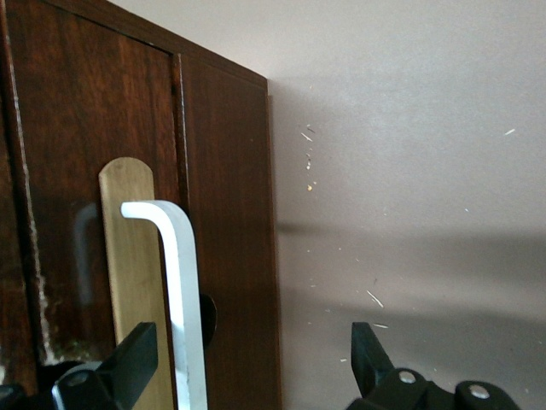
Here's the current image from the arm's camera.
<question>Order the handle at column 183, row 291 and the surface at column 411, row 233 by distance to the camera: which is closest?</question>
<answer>Going with the handle at column 183, row 291.</answer>
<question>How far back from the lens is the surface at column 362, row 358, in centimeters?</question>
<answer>Roughly 13.0 centimeters from the viewpoint.</answer>
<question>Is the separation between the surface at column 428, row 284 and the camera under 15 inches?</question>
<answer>Yep</answer>
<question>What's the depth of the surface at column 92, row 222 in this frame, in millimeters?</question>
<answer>138 millimeters.</answer>
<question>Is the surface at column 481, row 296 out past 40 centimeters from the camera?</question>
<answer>Nope</answer>
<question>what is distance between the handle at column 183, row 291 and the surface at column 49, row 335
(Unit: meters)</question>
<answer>Roughly 0.051 meters.</answer>
